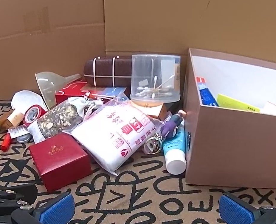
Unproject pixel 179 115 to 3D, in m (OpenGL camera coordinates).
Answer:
(0.067, -0.005, -0.363)

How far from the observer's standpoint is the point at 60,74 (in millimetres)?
514

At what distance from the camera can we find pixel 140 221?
23.0cm

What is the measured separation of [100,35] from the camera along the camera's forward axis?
18.32 inches

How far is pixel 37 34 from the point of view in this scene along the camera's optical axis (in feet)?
1.535

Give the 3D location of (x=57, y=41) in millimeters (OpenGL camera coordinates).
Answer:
(-185, 167, -476)

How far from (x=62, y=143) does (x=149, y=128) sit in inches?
5.14

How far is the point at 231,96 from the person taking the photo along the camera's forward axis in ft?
1.566

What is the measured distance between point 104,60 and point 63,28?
0.133 metres

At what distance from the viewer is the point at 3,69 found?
51.5cm

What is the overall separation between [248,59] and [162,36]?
0.192 m

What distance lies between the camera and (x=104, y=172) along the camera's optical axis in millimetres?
306

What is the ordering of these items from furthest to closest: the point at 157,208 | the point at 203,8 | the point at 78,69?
the point at 78,69 > the point at 203,8 > the point at 157,208

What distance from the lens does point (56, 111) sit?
0.356 m

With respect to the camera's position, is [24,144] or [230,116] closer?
[230,116]

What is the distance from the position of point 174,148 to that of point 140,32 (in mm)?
264

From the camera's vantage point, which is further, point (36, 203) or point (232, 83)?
point (232, 83)
